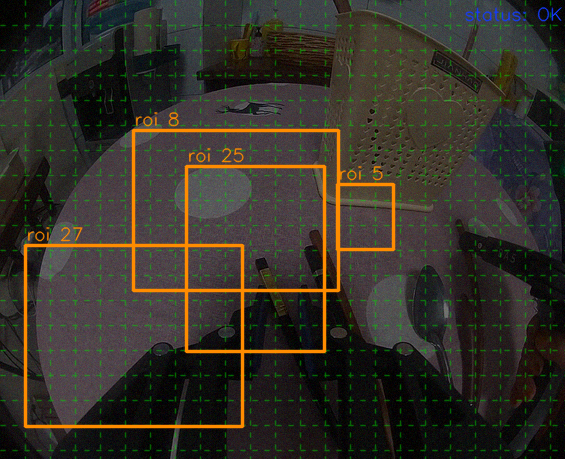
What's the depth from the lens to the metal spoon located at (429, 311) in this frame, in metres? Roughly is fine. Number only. 0.11
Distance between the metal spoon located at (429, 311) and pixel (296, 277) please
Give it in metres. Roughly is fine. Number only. 0.09
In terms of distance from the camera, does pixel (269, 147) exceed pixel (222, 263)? yes
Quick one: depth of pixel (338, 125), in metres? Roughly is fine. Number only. 0.14
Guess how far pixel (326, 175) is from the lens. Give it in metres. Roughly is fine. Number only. 0.18
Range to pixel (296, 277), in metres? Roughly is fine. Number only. 0.14
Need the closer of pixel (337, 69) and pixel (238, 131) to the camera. pixel (337, 69)
